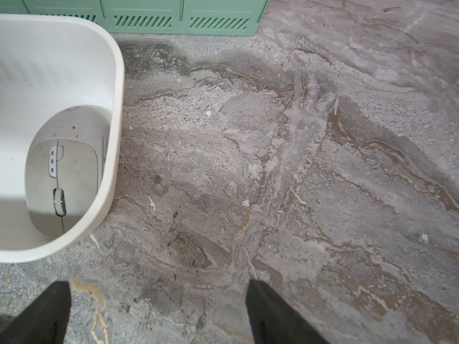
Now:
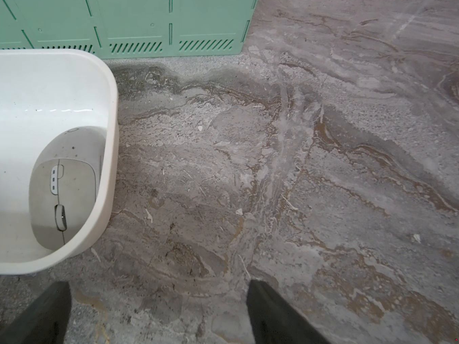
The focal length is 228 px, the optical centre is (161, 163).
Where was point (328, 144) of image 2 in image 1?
[341, 137]
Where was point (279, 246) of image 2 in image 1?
[285, 241]
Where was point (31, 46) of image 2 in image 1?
[28, 12]
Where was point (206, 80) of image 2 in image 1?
[217, 62]
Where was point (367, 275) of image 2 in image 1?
[372, 273]
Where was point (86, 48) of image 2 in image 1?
[89, 18]
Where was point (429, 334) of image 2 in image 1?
[429, 333]
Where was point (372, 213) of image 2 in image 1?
[381, 211]
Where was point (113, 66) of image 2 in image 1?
[118, 41]
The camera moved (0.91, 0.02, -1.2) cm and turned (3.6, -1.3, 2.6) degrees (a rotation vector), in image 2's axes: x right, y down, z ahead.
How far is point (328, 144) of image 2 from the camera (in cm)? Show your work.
In image 1: (341, 137)
Lens distortion: small
With the camera's turn undone = (341, 137) rotated by (-3.6, 1.3, -2.6) degrees = (347, 143)
Shift in x = 347 - 328 = 19 px
Pixels from centre = 347 - 161 = 186 px
Depth = (focal length · move right - pixels from centre · move ahead) / shift = (228 · 0.91 - 186 · (-1.2)) / 19 = (207.48 - (-223.2)) / 19 = 430.68 / 19 = 22.7 cm
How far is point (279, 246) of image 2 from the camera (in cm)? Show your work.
In image 1: (285, 241)
Lens distortion: small, but non-square pixels can throw off triangulation
Depth by eye ≈ 19.2 cm
